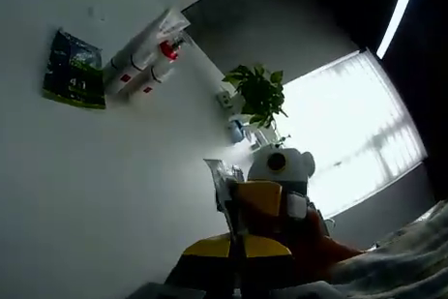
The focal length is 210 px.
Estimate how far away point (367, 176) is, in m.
2.069
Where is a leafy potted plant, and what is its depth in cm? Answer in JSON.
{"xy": [257, 86], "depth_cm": 105.1}
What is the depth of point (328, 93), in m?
2.323
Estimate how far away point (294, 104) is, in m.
2.432
